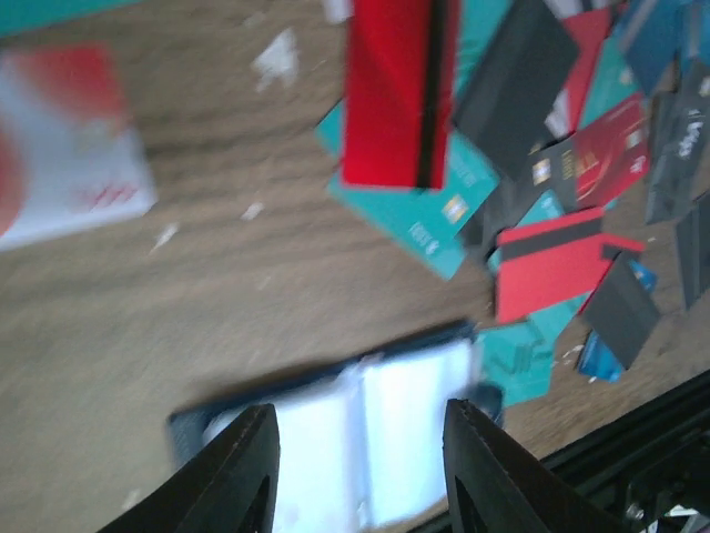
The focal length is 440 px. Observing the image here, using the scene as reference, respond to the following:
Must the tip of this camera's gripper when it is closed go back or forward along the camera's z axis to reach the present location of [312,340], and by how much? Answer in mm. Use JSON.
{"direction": "forward", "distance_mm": 103}

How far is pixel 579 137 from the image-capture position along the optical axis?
244 millimetres

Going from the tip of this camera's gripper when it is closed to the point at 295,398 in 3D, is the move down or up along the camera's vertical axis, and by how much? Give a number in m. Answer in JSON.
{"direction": "down", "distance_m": 0.020}

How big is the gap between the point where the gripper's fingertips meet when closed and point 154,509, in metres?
0.049

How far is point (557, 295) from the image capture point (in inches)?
10.45

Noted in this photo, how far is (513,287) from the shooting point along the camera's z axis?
0.800 ft

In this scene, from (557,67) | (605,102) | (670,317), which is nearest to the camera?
(557,67)

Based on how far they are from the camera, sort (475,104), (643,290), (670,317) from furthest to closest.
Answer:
(670,317) > (643,290) > (475,104)

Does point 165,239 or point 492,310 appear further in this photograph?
point 492,310

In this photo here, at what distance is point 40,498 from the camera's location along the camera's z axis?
15.9cm

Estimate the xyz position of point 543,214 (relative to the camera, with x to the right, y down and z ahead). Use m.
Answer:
(0.102, -0.031, 0.242)

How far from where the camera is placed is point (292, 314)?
0.190 meters

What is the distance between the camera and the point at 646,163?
0.282 m

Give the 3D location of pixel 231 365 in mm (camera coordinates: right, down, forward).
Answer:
(-54, 40, 182)

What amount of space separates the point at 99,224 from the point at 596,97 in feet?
0.847

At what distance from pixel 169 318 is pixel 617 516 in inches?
15.82

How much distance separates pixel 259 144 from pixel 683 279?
34.8cm

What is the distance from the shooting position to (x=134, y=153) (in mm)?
148

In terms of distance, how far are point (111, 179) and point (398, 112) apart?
11.6cm

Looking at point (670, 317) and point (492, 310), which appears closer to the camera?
point (492, 310)

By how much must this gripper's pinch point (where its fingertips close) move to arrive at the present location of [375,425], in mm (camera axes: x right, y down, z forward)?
(7, 41, 117)

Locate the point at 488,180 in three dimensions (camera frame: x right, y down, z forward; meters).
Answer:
(0.065, -0.045, 0.219)

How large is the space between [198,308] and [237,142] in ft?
0.216

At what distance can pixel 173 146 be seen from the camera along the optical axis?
0.503 feet

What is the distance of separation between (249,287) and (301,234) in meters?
0.031

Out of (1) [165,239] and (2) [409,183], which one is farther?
(2) [409,183]

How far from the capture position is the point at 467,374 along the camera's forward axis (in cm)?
23.3
